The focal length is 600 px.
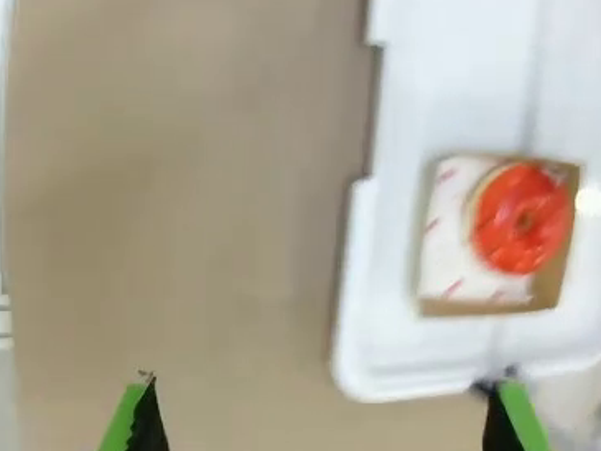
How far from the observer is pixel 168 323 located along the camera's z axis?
0.443m

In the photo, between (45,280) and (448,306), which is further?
(448,306)

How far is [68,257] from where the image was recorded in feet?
1.350

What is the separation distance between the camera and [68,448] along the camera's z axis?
0.444 meters

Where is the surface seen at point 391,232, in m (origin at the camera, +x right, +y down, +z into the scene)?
(0.071, 0.006, 0.465)

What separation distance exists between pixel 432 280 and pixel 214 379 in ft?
0.641

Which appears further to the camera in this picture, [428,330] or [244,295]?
[428,330]

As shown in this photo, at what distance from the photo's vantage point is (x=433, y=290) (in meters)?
0.489

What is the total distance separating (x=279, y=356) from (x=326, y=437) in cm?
9.7

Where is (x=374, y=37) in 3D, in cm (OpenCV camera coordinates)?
(5.2, -13.3, 40.5)

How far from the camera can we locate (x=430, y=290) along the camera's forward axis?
48.8 centimetres

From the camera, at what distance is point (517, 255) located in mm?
467

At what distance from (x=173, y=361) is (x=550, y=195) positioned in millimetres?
332

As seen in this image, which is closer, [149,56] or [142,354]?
[149,56]

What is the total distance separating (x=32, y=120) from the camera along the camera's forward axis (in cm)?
38.3

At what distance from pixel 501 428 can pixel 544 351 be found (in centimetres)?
46.1

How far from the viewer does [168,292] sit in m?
0.438

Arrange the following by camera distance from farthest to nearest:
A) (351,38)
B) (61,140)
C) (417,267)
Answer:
(417,267) → (351,38) → (61,140)

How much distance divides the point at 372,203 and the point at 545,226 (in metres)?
0.153

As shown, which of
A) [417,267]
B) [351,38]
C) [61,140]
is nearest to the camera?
[61,140]

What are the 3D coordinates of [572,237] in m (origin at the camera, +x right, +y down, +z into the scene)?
(0.236, 0.010, 0.481)

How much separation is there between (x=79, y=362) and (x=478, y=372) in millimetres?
340

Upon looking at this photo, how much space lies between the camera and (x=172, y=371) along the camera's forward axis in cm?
45.2
